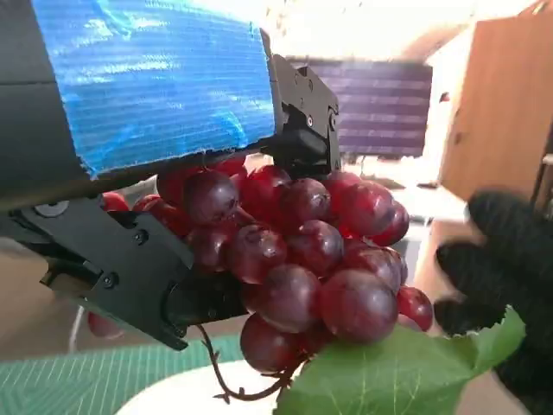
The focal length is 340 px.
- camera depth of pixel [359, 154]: 134.7 cm
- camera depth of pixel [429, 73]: 122.0 cm
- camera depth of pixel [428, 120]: 128.5 cm
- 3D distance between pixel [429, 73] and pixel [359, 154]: 37.6 cm
